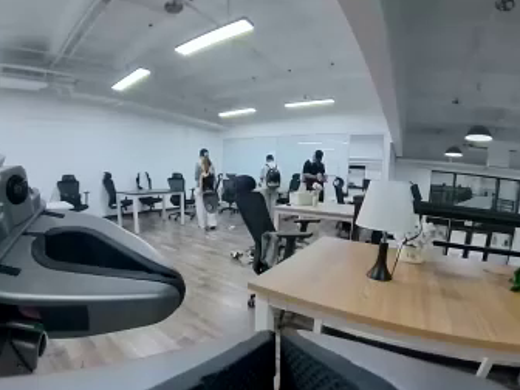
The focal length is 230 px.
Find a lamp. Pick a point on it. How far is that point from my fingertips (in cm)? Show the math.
Where the fingertips would meet: pixel (260, 325), depth ≈ 10.7 cm
Lamp: pixel (387, 208), depth ≈ 76.0 cm
Ahead = object depth − fingertip depth = 76.0 − 10.7 = 65.3 cm
Right of the fingertips ≈ 39.4 cm
Down from the fingertips ≈ -7.8 cm
Total distance = √(ahead² + right² + down²) = √(65.3² + 39.4² + (-7.8)²) = 76.7 cm
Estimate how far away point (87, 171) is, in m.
4.735
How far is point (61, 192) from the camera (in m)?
4.134
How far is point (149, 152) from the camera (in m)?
5.979
